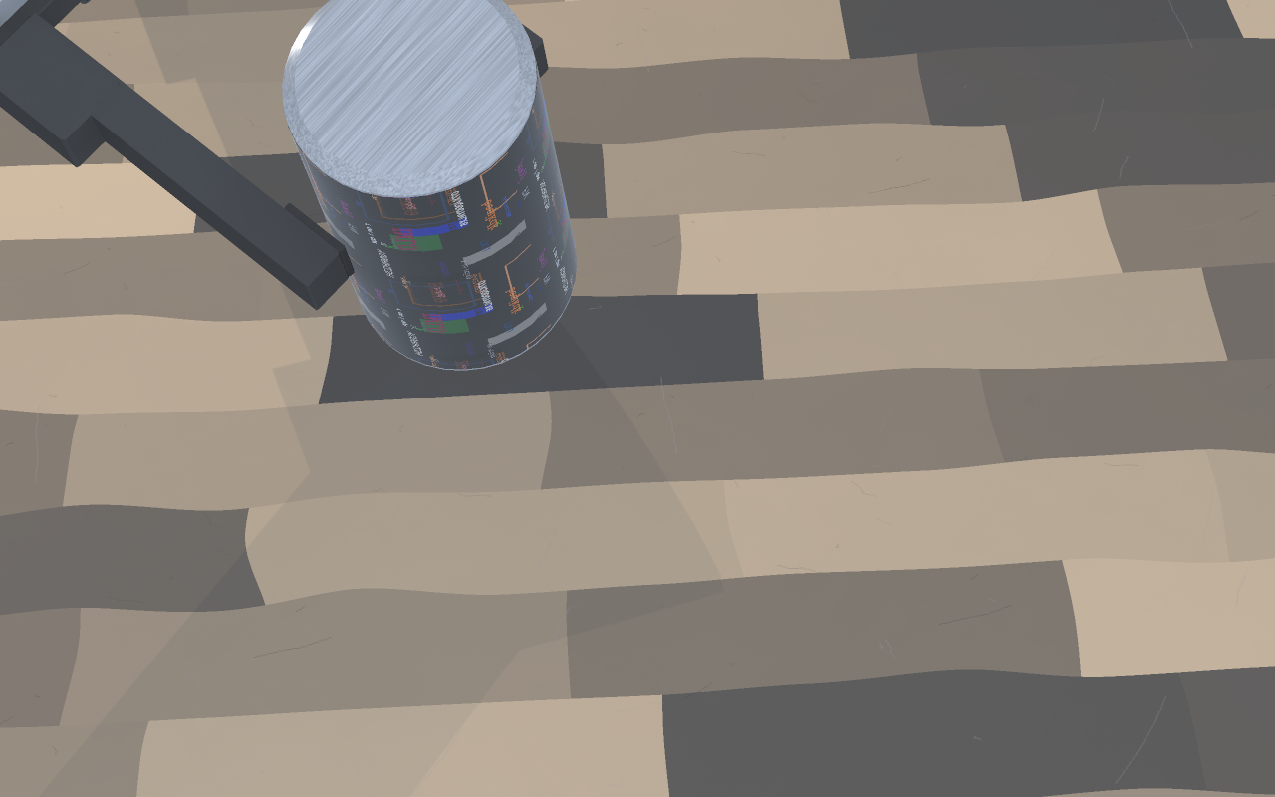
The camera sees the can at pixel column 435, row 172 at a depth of 674 mm.
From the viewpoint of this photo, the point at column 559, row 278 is 768 mm away.
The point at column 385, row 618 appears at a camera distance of 874 mm.
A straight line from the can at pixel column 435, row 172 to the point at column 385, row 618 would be 240 mm long.
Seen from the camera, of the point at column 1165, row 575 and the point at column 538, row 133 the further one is the point at column 1165, row 575.
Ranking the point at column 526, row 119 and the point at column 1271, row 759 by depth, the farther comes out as the point at column 1271, row 759.
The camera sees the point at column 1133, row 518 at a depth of 898 mm.
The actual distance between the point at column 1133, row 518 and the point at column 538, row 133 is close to 298 mm.
